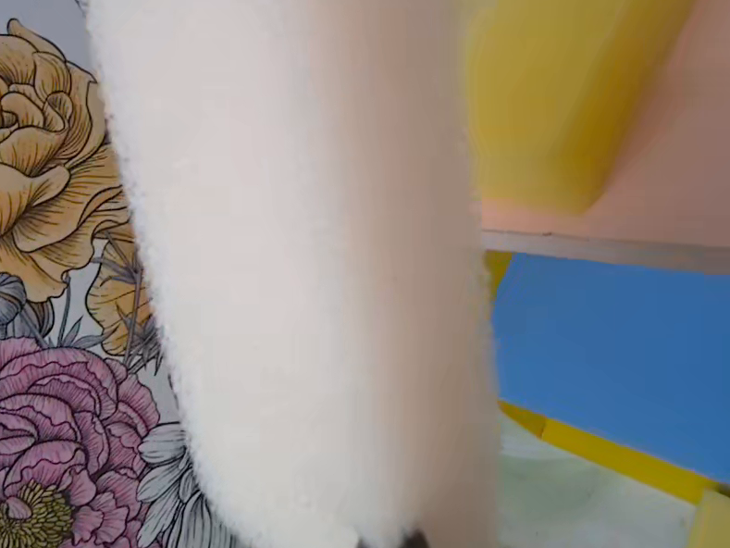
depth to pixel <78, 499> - 72 centimeters.
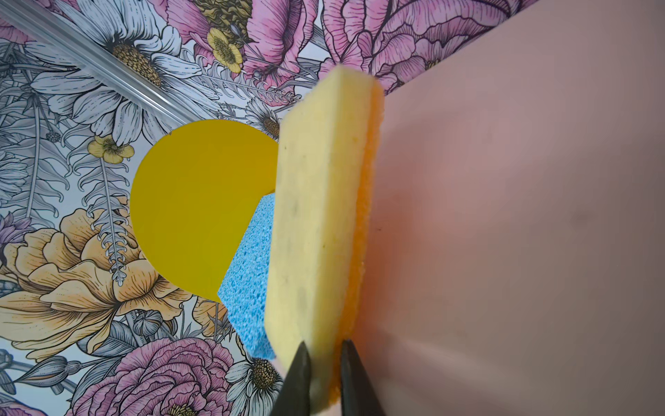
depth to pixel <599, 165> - 7 centimeters.
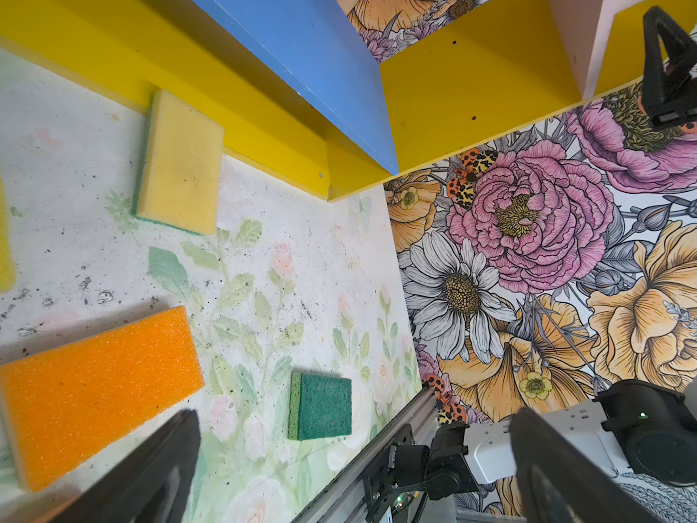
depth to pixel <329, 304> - 52 centimeters.
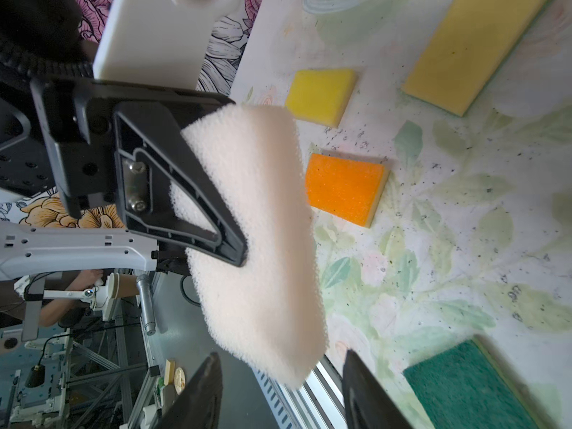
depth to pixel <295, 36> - 46 centimeters.
